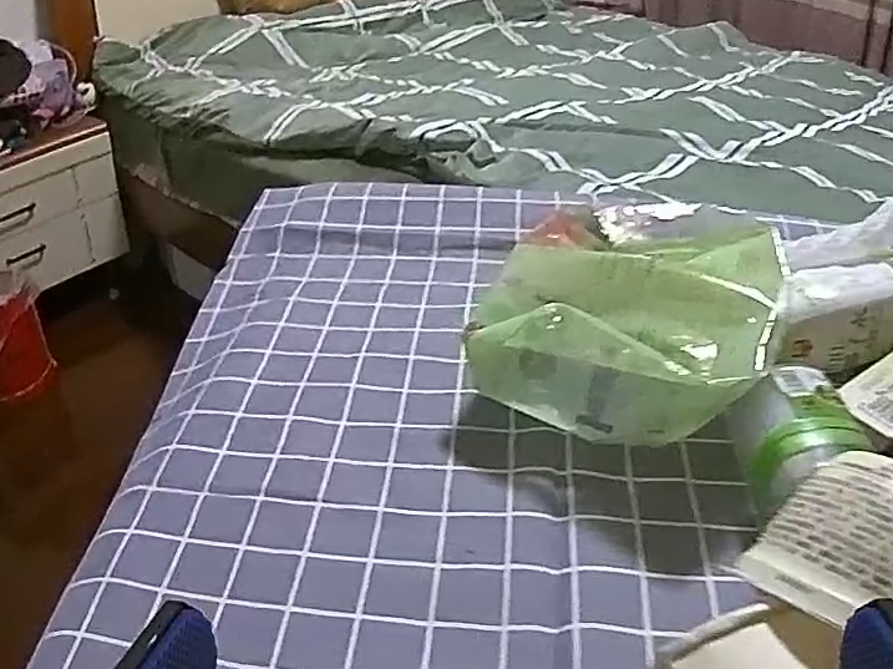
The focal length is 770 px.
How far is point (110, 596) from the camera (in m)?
0.26
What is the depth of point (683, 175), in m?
1.11
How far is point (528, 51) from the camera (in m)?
1.83
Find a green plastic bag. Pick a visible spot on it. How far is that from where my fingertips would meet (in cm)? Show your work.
Where the fingertips would meet: pixel (513, 603), depth: about 13.1 cm
Green plastic bag: pixel (637, 343), depth: about 30.6 cm
Forward = object depth - fingertip depth = 30.6 - 13.1 = 17.5 cm
Right of the fingertips: about 4.9 cm
Down from the fingertips: about -5.9 cm
Straight-line distance = sqrt(forward^2 + right^2 + down^2) = sqrt(17.5^2 + 4.9^2 + (-5.9)^2) = 19.1 cm
